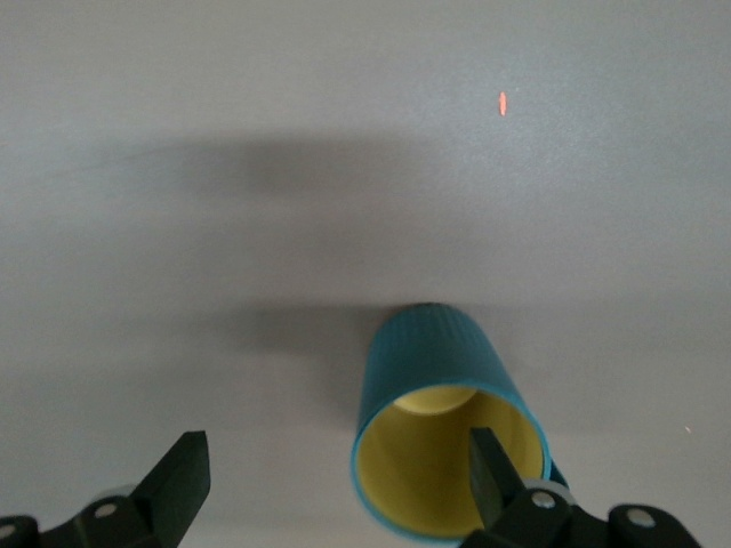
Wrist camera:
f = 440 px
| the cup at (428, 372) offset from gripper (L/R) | right 3.7 cm |
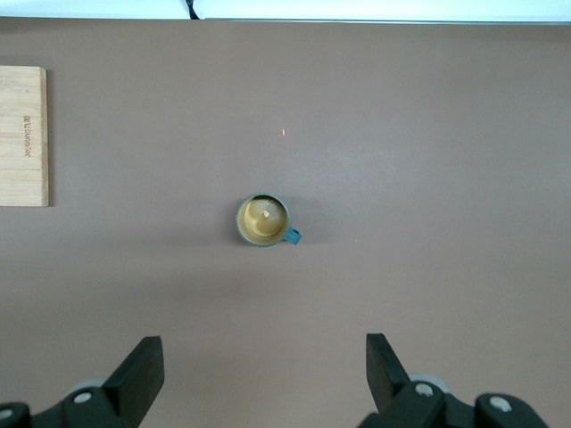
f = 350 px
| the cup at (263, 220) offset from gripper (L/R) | left 2.6 cm |
